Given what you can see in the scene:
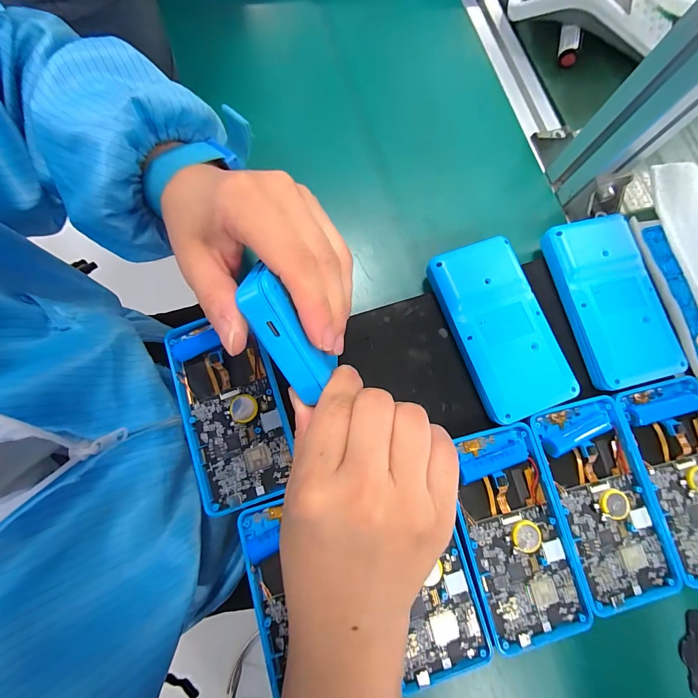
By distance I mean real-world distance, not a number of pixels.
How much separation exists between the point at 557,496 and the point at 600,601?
0.072 m

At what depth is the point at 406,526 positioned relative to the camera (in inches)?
5.14

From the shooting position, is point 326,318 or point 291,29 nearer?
point 326,318

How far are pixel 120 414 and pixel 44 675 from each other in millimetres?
127

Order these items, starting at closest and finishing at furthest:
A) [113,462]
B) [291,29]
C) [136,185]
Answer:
[136,185] < [113,462] < [291,29]

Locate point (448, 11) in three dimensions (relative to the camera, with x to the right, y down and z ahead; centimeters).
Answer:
(10.2, -34.6, 35.2)

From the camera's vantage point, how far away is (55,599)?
15.9 cm

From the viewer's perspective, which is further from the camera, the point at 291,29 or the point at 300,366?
the point at 291,29

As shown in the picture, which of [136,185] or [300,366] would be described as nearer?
[300,366]

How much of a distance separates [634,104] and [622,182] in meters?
0.066

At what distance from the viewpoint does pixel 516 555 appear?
0.239m

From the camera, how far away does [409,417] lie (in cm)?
14.6

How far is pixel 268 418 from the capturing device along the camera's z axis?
0.246 meters

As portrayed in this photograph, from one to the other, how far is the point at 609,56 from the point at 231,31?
1.309 ft

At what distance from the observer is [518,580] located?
23.5 centimetres

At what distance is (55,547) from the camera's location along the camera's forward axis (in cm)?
16.9

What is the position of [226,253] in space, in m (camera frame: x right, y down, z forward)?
(-0.059, -0.046, 0.165)

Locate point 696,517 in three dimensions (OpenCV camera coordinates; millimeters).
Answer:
(252, 122, 249)

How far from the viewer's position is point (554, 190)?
322 mm

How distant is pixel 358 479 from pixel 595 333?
9.45 inches

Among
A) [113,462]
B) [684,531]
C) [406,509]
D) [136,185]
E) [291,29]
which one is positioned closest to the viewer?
[406,509]

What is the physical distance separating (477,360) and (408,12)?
1.218ft

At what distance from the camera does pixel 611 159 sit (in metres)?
0.266
